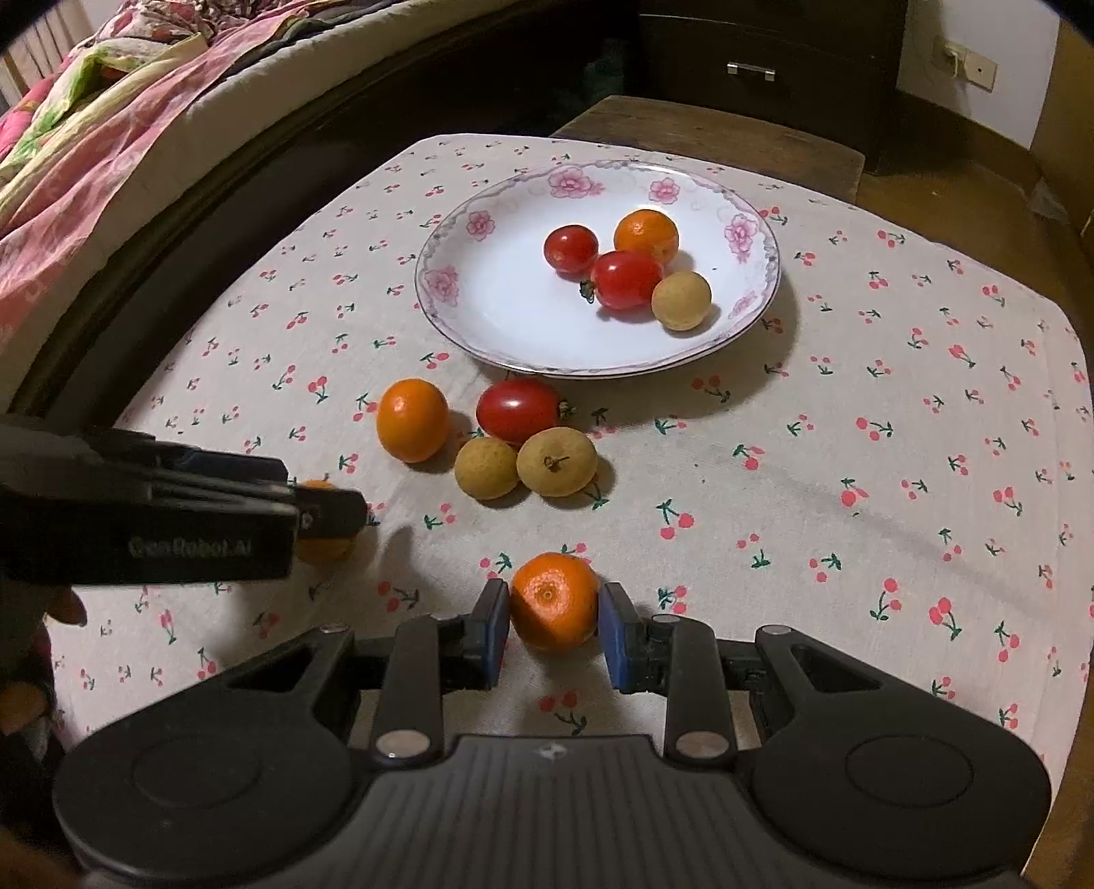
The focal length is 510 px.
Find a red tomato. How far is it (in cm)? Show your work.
Location: (517, 409)
Edge pixels: (483, 429), (553, 388)
Size in pixels = √((553 − 483)² + (429 − 388)²) = 81 px
Physical size ≈ 3.4 cm
Distance from the camera = focal length × physical size / size in pixels = 510 × 3.4 / 81 = 21.4 cm
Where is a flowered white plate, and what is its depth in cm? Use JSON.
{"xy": [437, 308], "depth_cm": 23.1}
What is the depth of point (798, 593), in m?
0.17
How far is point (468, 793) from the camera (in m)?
0.05
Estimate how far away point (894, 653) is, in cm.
15.5
